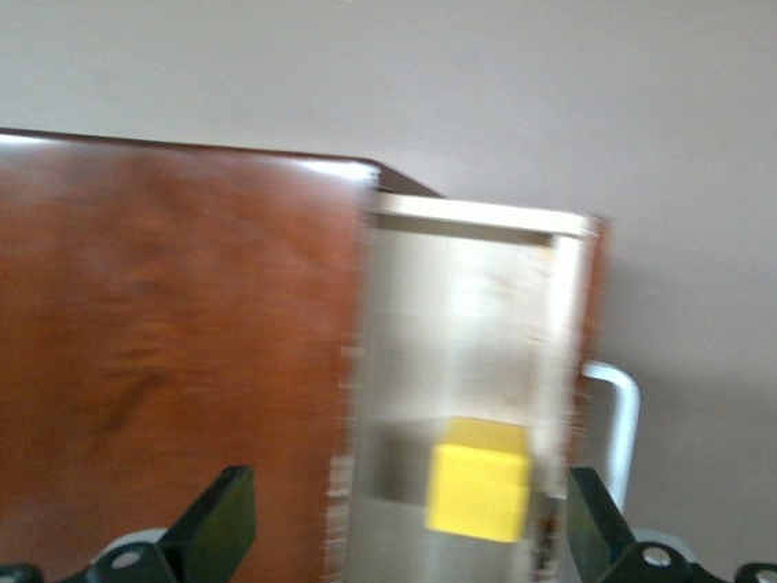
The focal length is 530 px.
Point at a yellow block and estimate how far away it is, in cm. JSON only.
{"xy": [477, 486], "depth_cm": 27.1}
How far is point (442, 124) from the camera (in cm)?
44.1
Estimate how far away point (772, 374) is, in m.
0.41
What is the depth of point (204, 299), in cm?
25.9
